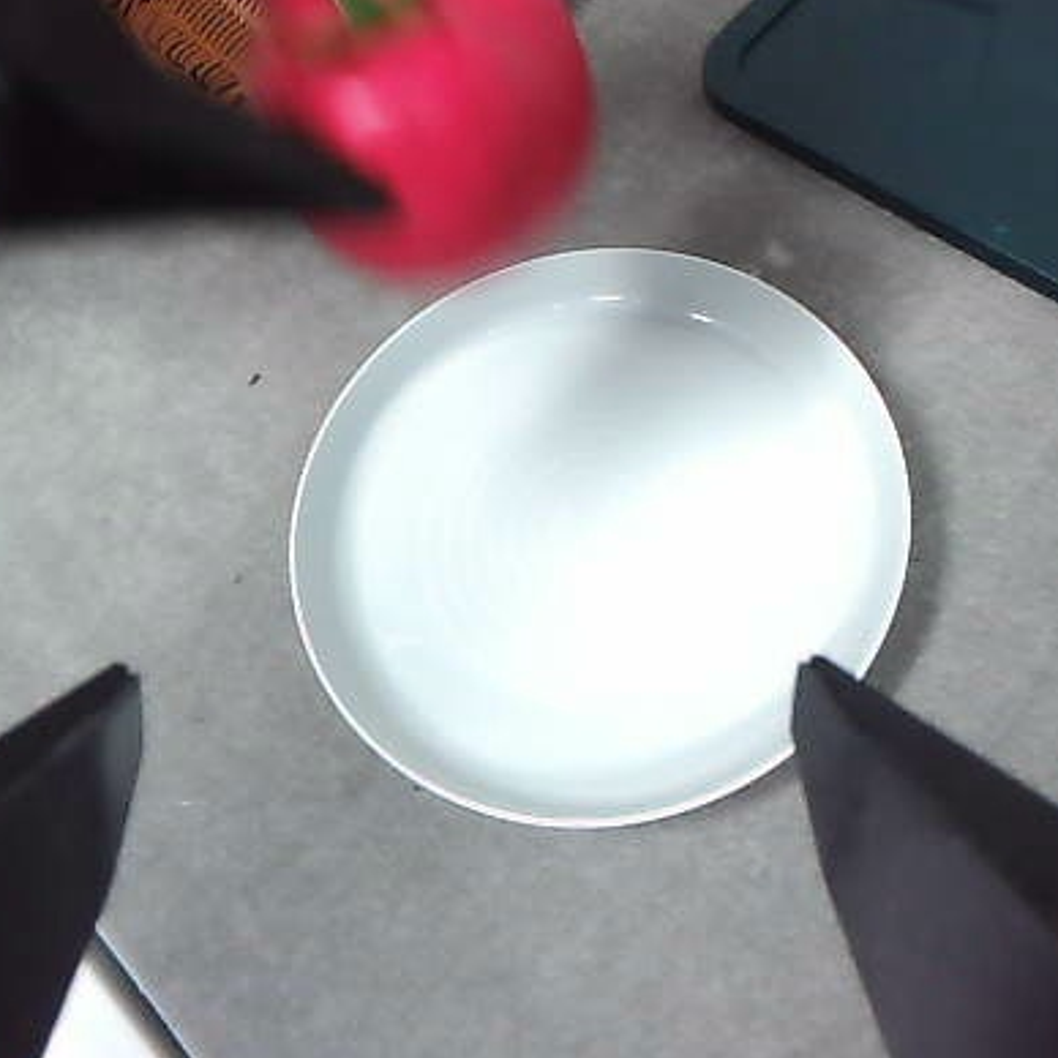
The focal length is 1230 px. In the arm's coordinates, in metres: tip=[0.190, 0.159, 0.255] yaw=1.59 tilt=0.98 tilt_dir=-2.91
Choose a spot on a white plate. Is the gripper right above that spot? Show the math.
White plate: pixel (603, 492)
Where the gripper would land: (730, 1014)
Error right in the image ≈ -0.021 m
Error up in the image ≈ 0.144 m
Image right, in the arm's axes = (cos(yaw), sin(yaw)) = (cos(1.59), sin(1.59)) = (-0.019, 1.000)
Image up, in the arm's axes = (-sin(yaw), cos(yaw)) = (-1.000, -0.019)
Move = error right × image right + error up × image up = -0.021 × (-0.019, 1.000) + 0.144 × (-1.000, -0.019) = (-0.144, -0.024) m
New position = tip + move = (0.190, 0.159) + (-0.144, -0.024) = (0.046, 0.135) m
Length of the move = √((-0.144)² + (-0.024)²) = 0.146 m
Lined up (within 0.02 m)? 0.146 ≥ 0.02, so no
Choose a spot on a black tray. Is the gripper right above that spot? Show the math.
Black tray: pixel (1048, 47)
Where the gripper would land: (730, 1014)
Error right in the image ≈ 0.139 m
Error up in the image ≈ 0.288 m
Image right, in the arm's axes = (cos(yaw), sin(yaw)) = (cos(1.59), sin(1.59)) = (-0.019, 1.000)
Image up, in the arm's axes = (-sin(yaw), cos(yaw)) = (-1.000, -0.019)
Move = error right × image right + error up × image up = 0.139 × (-0.019, 1.000) + 0.288 × (-1.000, -0.019) = (-0.291, 0.134) m
New position = tip + move = (0.190, 0.159) + (-0.291, 0.134) = (-0.101, 0.293) m
Length of the move = √((-0.291)² + 0.134²) = 0.320 m
Lined up (within 0.02 m)? 0.320 ≥ 0.02, so no
